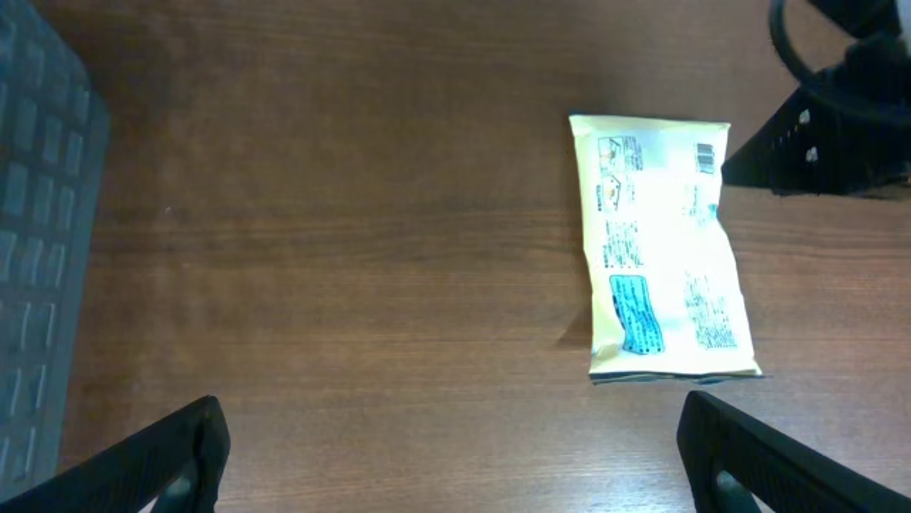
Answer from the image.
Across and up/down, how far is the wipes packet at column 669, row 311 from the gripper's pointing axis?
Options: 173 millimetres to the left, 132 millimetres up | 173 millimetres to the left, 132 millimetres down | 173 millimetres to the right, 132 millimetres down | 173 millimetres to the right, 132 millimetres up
173 millimetres to the right, 132 millimetres down
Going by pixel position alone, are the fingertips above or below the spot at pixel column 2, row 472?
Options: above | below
above
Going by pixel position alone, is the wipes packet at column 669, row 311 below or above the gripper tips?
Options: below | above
above
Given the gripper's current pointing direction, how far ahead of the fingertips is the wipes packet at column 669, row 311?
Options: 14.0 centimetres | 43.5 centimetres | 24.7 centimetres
24.7 centimetres
